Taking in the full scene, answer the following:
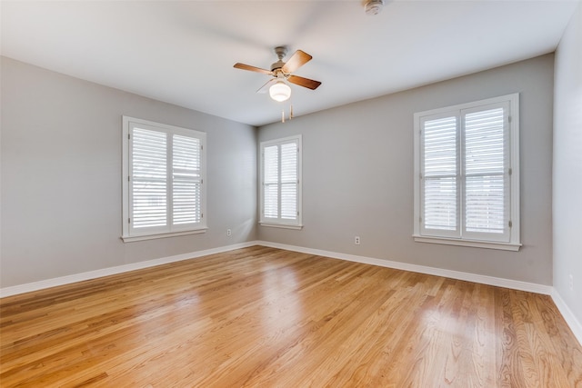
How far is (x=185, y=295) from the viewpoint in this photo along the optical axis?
117 inches

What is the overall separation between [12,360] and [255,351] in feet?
5.54

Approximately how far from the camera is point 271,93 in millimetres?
2826

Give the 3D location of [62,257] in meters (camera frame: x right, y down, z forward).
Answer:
(-2.98, 0.83, 3.35)

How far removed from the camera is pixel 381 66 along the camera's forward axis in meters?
3.21

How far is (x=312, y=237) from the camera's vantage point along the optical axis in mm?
5086

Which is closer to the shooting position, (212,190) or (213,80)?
(213,80)

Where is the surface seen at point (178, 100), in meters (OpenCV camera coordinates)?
(-1.88, -1.57, 4.32)

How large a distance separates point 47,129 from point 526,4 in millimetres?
5223

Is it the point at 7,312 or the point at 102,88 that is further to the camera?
the point at 102,88

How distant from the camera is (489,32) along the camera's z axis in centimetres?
253

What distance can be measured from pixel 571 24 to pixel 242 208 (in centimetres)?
525

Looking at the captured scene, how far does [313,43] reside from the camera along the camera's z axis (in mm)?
2697

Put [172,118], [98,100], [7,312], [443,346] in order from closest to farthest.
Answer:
[443,346] → [7,312] → [98,100] → [172,118]

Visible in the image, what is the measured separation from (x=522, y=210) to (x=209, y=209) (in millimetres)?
4785

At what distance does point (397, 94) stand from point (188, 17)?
10.2 ft

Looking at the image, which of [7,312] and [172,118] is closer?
[7,312]

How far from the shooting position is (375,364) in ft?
5.74

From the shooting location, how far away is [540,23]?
239 centimetres

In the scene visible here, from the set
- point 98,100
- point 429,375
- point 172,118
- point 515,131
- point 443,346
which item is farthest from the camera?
point 172,118

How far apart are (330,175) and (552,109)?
299 centimetres

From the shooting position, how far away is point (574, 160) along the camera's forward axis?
7.24 feet

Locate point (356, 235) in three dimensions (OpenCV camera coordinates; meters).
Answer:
(1.15, 0.73, 4.49)
